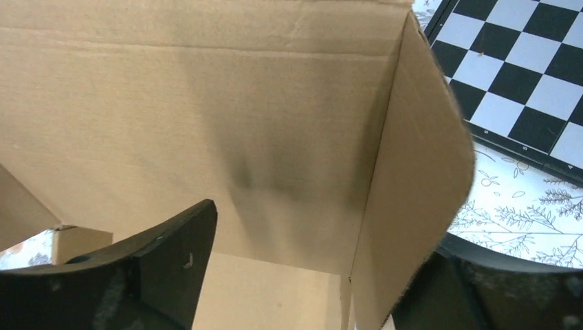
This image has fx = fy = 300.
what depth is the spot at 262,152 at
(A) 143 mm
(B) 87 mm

(A) 143 mm

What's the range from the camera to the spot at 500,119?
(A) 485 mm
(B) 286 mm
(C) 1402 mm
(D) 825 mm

(B) 286 mm

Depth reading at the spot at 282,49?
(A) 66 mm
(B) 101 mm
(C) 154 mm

(B) 101 mm

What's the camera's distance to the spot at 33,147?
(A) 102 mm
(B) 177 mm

(B) 177 mm

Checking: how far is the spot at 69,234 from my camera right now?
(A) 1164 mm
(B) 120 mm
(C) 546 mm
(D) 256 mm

(D) 256 mm

